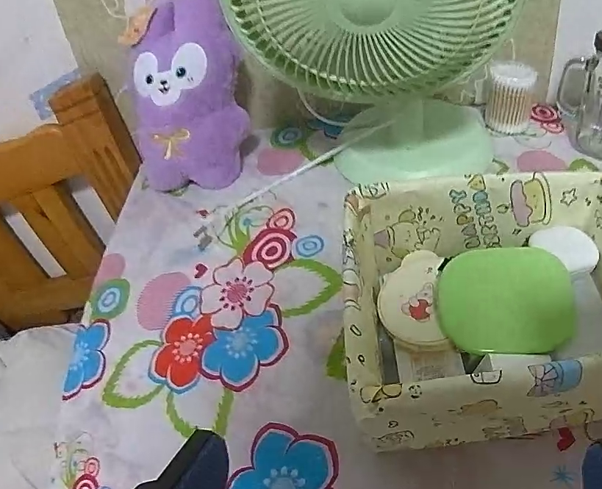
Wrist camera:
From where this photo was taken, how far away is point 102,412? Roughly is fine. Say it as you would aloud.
Thirty-four centimetres.
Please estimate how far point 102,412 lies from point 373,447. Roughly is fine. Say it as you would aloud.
Twenty-four centimetres.
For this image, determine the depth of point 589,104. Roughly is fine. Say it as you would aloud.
Thirty-nine centimetres.
